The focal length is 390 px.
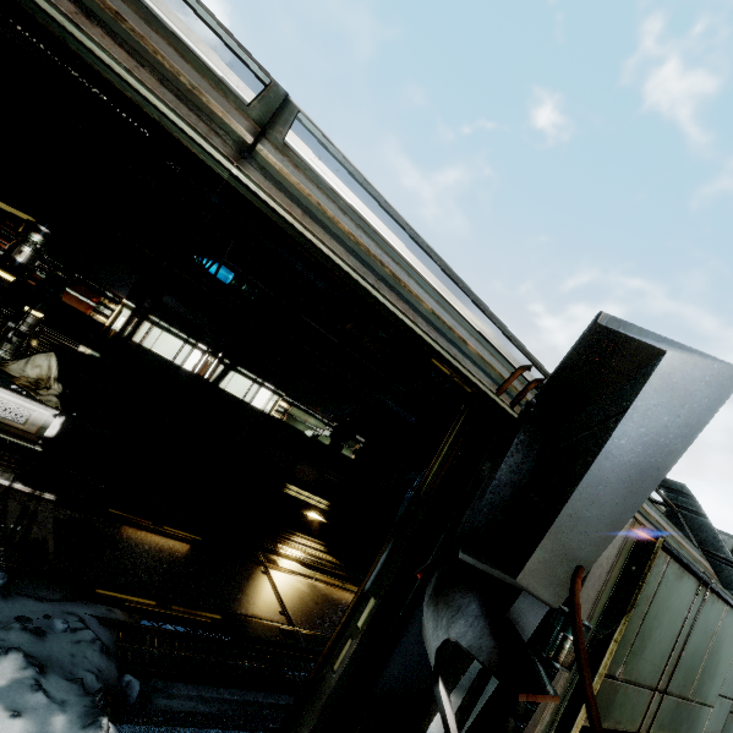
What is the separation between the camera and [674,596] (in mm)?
3125

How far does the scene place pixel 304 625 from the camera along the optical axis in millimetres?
5323

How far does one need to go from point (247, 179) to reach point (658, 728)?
5275 millimetres

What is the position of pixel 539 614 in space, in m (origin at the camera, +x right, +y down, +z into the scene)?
(0.53, 0.76, 1.18)

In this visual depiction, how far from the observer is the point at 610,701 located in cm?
282

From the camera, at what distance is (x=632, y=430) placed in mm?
902

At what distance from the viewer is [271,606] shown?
5.32 metres

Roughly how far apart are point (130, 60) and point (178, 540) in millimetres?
5885

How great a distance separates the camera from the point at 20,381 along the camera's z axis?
6.48 metres

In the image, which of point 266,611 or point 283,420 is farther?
point 283,420

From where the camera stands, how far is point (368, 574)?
2.15 metres

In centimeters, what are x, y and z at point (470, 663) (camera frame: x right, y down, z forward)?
(35, 100, 131)

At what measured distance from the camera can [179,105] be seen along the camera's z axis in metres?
1.32

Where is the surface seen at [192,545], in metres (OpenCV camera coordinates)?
(-2.54, 2.61, 5.69)

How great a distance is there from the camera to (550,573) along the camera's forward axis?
1.09 m

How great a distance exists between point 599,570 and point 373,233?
277cm

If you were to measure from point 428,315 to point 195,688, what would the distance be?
3840mm

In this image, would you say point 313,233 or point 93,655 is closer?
point 313,233

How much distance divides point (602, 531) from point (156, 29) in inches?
87.5

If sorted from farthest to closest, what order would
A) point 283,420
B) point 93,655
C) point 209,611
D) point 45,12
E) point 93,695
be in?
point 283,420 > point 209,611 > point 93,655 > point 93,695 > point 45,12

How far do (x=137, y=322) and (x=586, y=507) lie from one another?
918 centimetres

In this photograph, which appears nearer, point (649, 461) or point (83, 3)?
point (649, 461)

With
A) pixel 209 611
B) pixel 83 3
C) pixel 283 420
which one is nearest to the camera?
pixel 83 3
